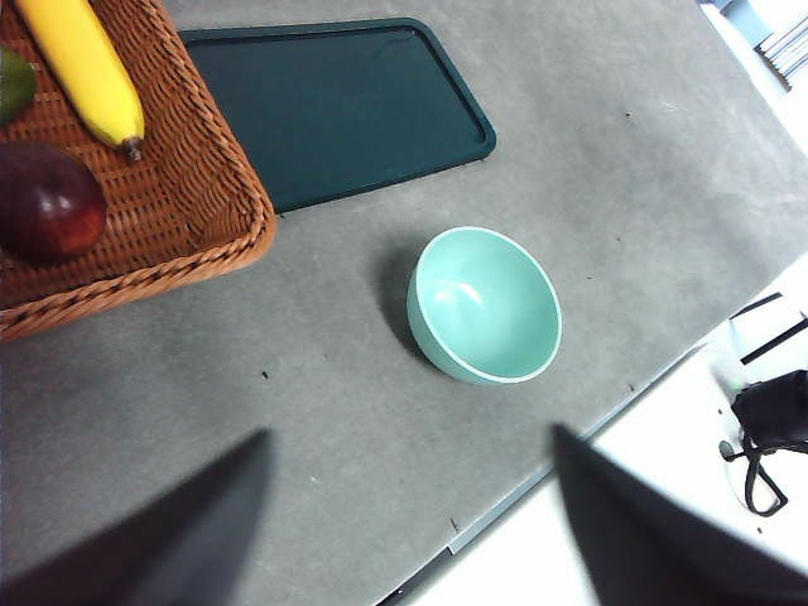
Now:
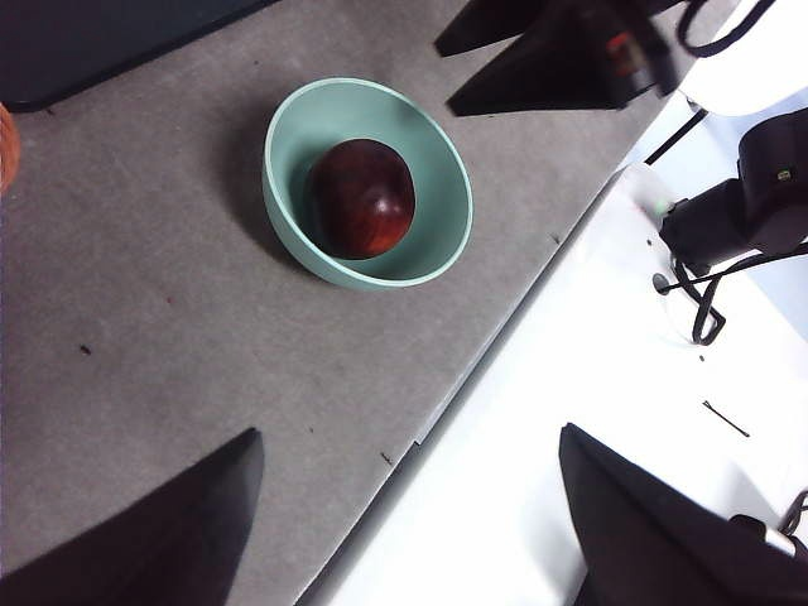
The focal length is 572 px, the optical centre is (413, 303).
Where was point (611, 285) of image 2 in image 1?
[678, 440]
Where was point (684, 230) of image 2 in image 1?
[755, 408]
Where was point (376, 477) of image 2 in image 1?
[443, 537]
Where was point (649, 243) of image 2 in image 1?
[720, 412]
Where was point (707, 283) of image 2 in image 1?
[773, 461]
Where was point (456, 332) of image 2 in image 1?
[530, 439]
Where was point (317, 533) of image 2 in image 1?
[388, 565]
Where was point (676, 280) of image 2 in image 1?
[741, 450]
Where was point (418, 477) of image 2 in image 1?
[477, 550]
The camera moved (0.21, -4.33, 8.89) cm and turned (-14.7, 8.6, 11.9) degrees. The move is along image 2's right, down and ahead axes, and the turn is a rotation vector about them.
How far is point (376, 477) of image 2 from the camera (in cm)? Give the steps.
Match in image 1: (443, 537)
Lens distortion: small
Without the rotation = (443, 537) rotated by (14.7, -8.6, -11.9) degrees = (388, 378)
Disparity in y = 378 - 477 = -99 px
Pixels from centre = 378 - 303 = 75 px
Depth = (focal length * move down - pixels from centre * move ahead) / disparity = (572 * (-4.33) - 75 * 8.89) / (-99) = (-2476.76 - 666.75) / (-99) = -3143.51 / (-99) = 31.8 cm
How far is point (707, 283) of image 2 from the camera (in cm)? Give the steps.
Match in image 1: (773, 461)
Lens distortion: small
Without the rotation = (773, 461) rotated by (14.7, -8.6, -11.9) degrees = (665, 244)
Disparity in x = 665 - 707 = -42 px
Pixels from centre = 665 - 413 = 252 px
Depth = (focal length * move right - pixels from centre * move ahead) / disparity = (572 * 0.21 - 252 * 8.89) / (-42) = (120.12 - 2240.28) / (-42) = -2120.16 / (-42) = 50.5 cm
